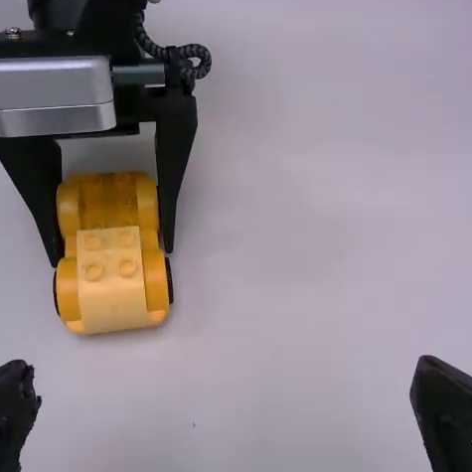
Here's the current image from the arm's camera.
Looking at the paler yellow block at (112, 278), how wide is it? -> 0.049 m
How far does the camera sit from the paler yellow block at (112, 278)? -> 0.191 m
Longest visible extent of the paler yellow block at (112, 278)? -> 0.089 m
